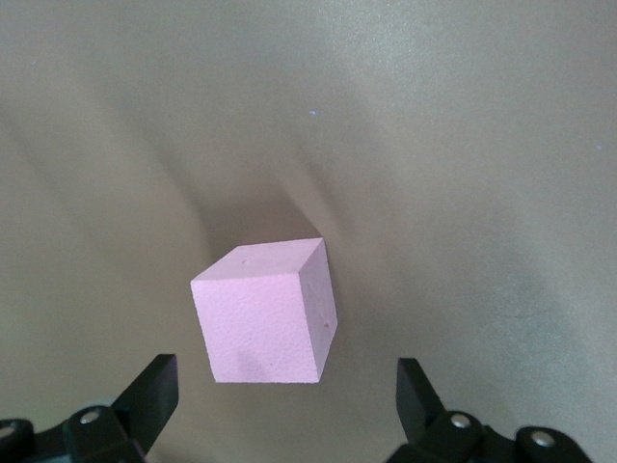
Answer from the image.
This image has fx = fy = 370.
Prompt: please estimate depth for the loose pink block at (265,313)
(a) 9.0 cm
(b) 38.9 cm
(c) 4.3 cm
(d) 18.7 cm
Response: d

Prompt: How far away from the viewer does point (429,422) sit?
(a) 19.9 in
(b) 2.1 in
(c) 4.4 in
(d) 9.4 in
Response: c

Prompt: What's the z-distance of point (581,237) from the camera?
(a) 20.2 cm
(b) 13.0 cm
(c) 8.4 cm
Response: a

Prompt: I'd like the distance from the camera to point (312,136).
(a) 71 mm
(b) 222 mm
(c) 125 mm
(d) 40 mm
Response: b

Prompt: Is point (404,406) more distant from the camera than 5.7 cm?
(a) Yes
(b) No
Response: a

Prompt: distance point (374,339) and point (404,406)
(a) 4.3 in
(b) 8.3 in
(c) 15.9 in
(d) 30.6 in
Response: a

